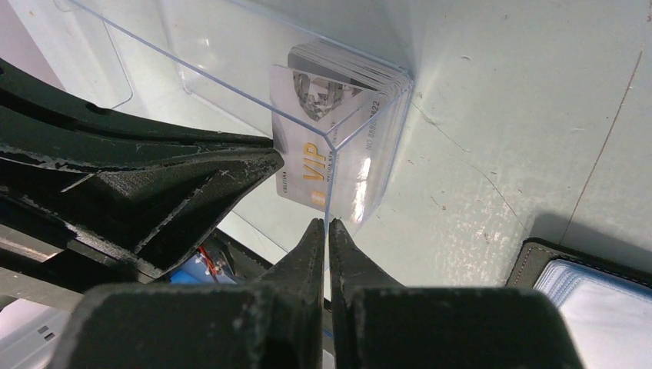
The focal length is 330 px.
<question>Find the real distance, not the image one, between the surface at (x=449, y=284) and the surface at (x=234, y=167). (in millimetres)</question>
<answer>154 mm</answer>
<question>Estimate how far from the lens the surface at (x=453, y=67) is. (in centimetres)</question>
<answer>It's 13.3 cm away.</answer>
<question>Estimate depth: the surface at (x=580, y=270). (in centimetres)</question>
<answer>The camera is 13.8 cm from the surface at (x=580, y=270).</answer>
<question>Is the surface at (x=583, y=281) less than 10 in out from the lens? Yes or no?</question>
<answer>Yes</answer>
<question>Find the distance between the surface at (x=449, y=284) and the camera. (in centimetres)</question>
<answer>Its depth is about 21.4 cm.</answer>
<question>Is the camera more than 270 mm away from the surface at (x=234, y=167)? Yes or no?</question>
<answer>No</answer>
